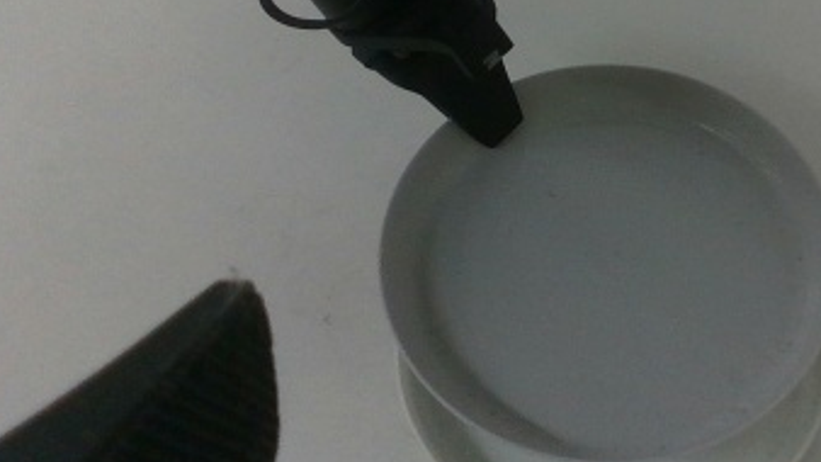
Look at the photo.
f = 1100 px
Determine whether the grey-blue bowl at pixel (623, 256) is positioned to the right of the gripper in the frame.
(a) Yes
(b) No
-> a
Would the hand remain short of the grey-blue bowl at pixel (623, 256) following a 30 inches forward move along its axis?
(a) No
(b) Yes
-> a
